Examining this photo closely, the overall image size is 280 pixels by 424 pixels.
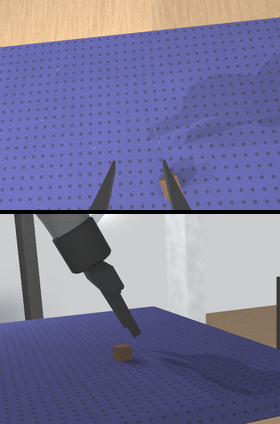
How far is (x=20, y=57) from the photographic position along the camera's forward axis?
27.3cm

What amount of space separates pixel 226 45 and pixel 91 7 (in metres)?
1.37

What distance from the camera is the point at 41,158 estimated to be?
0.23m

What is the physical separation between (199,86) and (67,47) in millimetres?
216

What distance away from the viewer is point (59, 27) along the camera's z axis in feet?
4.27

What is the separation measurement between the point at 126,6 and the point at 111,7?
12.1 centimetres

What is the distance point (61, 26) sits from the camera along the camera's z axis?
4.270ft

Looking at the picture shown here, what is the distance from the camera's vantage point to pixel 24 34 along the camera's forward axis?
1.31 meters

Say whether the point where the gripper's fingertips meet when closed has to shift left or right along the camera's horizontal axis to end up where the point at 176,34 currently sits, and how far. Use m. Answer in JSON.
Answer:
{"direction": "right", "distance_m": 0.058}

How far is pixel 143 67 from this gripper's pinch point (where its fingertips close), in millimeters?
138

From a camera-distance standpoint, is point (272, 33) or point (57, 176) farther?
point (272, 33)

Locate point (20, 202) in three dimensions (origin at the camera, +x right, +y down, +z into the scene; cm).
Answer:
(-15.8, 12.9, 22.1)

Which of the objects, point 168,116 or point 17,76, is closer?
point 168,116

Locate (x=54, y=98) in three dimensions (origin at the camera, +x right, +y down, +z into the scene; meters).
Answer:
(-0.128, -0.009, 0.251)

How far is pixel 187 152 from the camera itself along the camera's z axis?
0.22 meters

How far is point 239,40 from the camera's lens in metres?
0.25

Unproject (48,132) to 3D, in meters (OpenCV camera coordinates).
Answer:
(-0.132, 0.039, 0.240)

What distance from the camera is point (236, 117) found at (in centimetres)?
22.4

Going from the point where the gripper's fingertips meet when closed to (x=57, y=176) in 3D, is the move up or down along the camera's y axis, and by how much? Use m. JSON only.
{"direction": "down", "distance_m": 0.029}

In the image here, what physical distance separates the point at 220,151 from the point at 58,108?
235 mm

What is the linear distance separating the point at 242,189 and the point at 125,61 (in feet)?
0.76

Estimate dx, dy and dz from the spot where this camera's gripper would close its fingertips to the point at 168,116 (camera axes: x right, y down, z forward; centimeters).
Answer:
(4.0, -5.1, 4.4)

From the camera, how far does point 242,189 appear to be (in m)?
0.20

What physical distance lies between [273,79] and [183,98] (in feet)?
0.41
